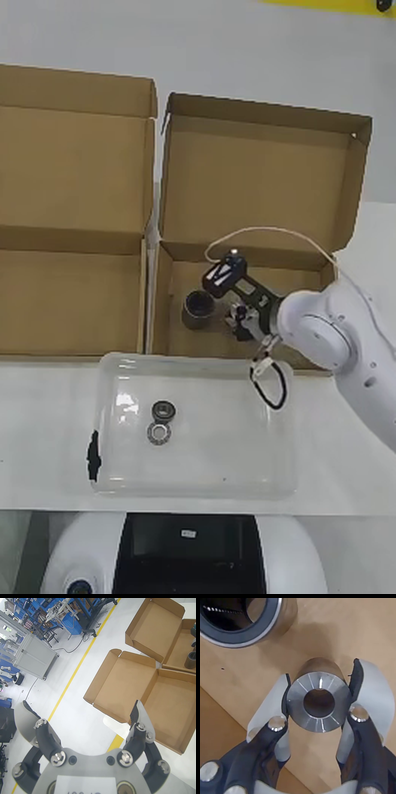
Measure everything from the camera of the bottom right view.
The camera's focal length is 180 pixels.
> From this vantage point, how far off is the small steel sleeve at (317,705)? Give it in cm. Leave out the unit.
11.0
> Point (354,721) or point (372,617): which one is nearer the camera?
point (354,721)
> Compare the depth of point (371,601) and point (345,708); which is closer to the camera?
point (345,708)
